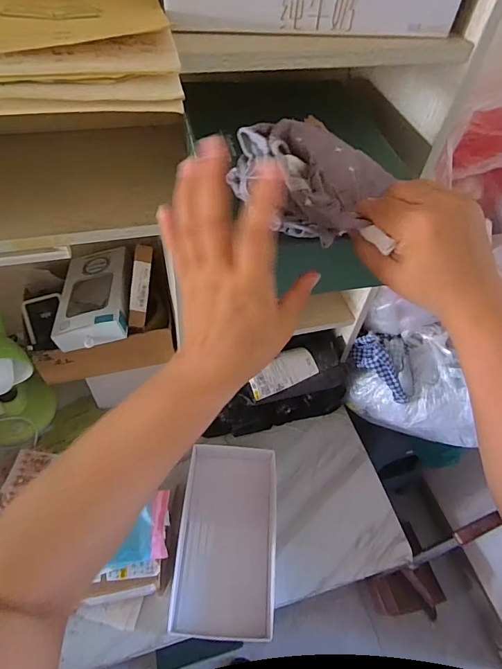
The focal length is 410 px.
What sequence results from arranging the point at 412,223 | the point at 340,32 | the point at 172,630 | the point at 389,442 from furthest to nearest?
1. the point at 389,442
2. the point at 172,630
3. the point at 340,32
4. the point at 412,223

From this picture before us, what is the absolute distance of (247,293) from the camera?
10.46 inches

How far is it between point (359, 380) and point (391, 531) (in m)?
0.273

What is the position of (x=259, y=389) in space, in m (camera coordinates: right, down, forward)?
(0.015, 0.097, 0.716)

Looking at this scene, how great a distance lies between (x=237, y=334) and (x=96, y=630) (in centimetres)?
61.5

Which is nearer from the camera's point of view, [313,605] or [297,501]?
[297,501]

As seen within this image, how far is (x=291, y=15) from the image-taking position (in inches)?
14.51

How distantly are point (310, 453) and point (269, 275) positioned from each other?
23.90 inches

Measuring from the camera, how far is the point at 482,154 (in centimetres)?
64.5

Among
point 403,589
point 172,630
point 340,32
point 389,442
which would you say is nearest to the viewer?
point 340,32

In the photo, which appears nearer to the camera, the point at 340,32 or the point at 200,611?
the point at 340,32

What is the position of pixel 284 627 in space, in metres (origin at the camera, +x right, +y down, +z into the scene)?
(0.096, 0.839, 1.170)

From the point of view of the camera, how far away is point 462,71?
42.1 cm

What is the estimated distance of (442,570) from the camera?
1.245 m

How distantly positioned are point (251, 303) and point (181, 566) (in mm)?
587

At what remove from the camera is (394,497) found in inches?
54.68

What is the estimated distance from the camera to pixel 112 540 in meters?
0.292

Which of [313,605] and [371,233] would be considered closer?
[371,233]

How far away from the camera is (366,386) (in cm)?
77.9

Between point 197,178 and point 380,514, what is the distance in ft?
2.309

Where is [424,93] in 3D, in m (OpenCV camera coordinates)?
(0.203, -0.281, 0.476)

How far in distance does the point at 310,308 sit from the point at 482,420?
45.1cm

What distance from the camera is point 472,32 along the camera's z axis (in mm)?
403
